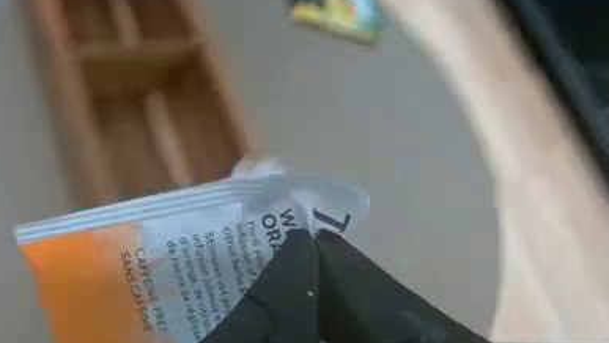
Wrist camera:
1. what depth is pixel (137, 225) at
The z-distance from the camera to pixel (137, 225) is 114 mm.
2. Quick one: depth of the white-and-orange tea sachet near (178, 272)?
In camera coordinates, the white-and-orange tea sachet near (178, 272) has a depth of 115 mm.
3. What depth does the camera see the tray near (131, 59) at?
The camera sees the tray near (131, 59) at a depth of 237 mm.
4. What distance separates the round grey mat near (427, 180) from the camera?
Looking through the camera, the round grey mat near (427, 180) is about 360 mm away.
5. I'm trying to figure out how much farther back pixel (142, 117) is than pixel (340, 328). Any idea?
The additional distance from the camera to pixel (142, 117), beyond pixel (340, 328), is 187 mm.
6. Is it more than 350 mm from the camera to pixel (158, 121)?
No.
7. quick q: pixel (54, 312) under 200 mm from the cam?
Yes.
